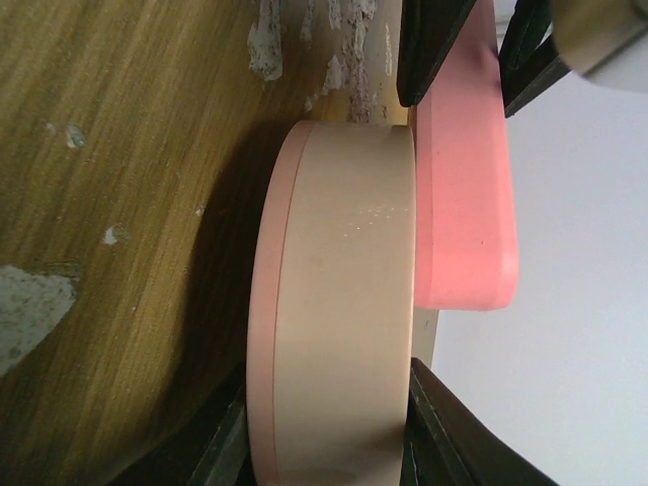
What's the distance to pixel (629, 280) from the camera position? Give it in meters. approx. 0.52 m
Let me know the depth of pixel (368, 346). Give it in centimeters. approx. 7 cm
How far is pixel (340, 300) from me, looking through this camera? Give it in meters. approx. 0.07 m
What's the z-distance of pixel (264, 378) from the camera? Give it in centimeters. approx. 7 cm
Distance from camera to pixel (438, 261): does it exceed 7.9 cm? yep
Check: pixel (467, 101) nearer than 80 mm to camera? nope
